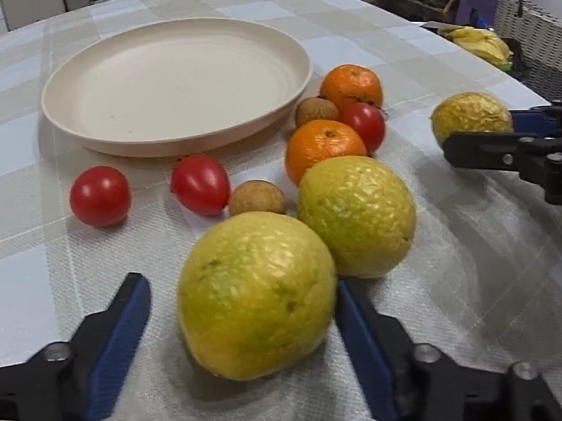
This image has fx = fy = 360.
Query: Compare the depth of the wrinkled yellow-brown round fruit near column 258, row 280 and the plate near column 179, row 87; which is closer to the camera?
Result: Going with the wrinkled yellow-brown round fruit.
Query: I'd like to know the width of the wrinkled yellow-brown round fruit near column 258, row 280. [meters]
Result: That'd be about 0.055 meters.
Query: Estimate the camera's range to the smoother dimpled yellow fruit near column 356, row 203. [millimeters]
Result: Depth: 140 millimeters.
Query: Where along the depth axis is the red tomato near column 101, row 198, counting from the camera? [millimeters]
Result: Close to 186 millimeters.
